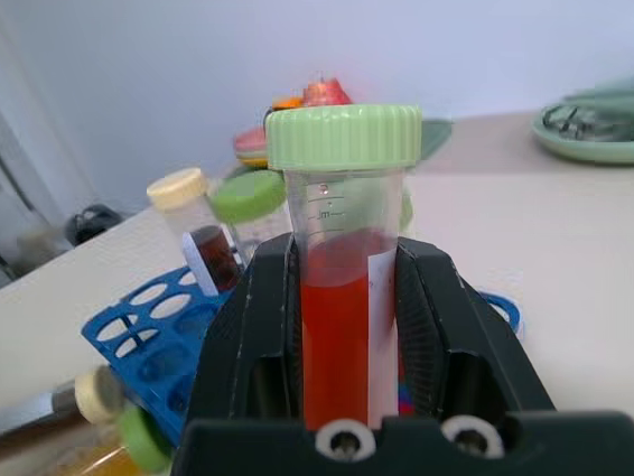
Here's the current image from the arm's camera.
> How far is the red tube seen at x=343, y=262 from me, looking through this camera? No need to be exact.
Approx. 0.09m.
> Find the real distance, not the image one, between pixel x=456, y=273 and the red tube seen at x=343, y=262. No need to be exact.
Approx. 0.02m.
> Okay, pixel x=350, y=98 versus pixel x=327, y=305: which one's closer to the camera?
Pixel x=327, y=305.
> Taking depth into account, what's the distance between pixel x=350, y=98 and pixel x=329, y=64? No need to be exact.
Approx. 0.06m.
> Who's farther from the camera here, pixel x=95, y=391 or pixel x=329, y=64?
Pixel x=329, y=64.
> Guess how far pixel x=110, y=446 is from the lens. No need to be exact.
Approx. 0.20m.
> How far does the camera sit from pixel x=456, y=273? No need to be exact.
Approx. 0.08m.
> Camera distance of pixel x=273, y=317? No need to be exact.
Approx. 0.07m.
